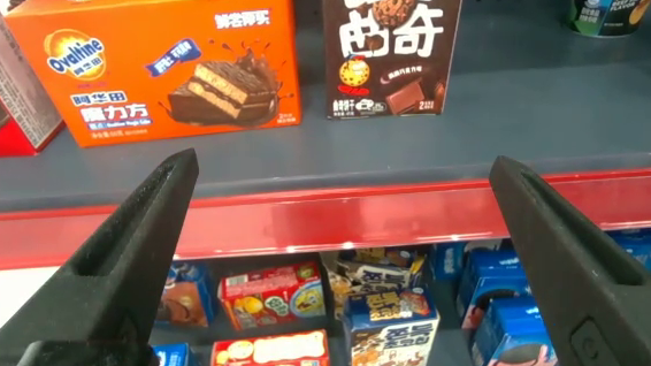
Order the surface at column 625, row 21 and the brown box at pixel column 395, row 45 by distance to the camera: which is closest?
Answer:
The brown box at pixel column 395, row 45.
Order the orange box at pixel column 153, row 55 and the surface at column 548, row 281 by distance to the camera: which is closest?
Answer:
The surface at column 548, row 281.
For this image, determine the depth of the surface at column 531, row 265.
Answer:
Around 10.3 cm.
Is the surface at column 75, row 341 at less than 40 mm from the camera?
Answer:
No.
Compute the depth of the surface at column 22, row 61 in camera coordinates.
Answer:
Around 25.4 cm.
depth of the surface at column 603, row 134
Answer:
Around 26.0 cm.
